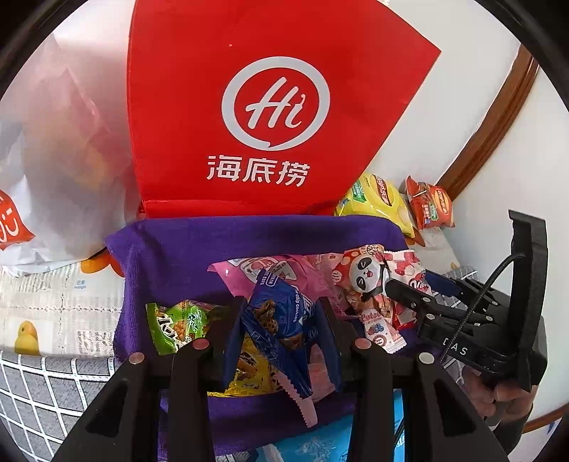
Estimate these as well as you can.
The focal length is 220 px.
nearer to lens (the surface at x=407, y=345 / the surface at x=121, y=330) = surface at x=121, y=330
camera range gap the surface at x=440, y=186 over the surface at x=438, y=156 (inches) = 3.7
farthest of the surface at x=341, y=278 and the surface at x=145, y=93 = surface at x=341, y=278
direct distance the surface at x=145, y=93–the surface at x=438, y=156 (inches) = 23.1
